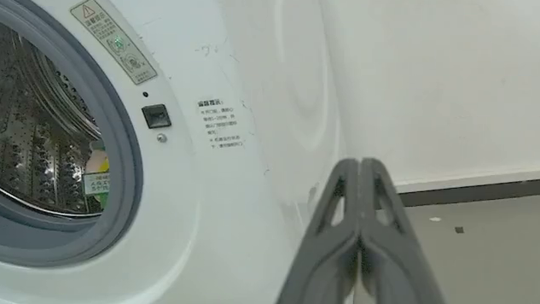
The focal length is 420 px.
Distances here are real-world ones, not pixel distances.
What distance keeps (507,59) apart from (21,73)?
33.16 inches

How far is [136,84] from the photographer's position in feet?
1.350

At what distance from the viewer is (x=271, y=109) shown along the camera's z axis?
1.402ft

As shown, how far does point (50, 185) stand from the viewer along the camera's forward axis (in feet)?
2.364

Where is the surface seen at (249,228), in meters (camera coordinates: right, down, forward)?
(-0.019, 0.077, 0.433)

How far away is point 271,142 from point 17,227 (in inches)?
15.50

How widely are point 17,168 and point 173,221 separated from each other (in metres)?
0.357

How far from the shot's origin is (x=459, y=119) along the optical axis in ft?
2.756

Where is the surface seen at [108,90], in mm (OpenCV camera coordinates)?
(-148, -58, 424)

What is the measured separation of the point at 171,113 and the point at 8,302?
15.25 inches

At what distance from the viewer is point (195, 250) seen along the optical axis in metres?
0.462

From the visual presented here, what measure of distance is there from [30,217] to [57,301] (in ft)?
0.403

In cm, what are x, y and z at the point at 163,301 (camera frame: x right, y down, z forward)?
(-12.0, 17.2, 51.1)

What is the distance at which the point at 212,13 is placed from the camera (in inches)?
13.47

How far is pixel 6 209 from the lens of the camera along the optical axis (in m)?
0.632

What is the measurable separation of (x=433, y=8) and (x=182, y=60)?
0.586 metres

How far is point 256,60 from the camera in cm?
39.8

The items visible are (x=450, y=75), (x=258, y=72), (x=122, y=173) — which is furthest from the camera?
(x=450, y=75)

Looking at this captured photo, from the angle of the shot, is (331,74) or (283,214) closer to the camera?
(283,214)

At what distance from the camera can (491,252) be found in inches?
30.30

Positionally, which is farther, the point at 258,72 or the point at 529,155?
the point at 529,155

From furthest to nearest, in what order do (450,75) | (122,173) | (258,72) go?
(450,75), (122,173), (258,72)

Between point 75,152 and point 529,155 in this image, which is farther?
point 529,155
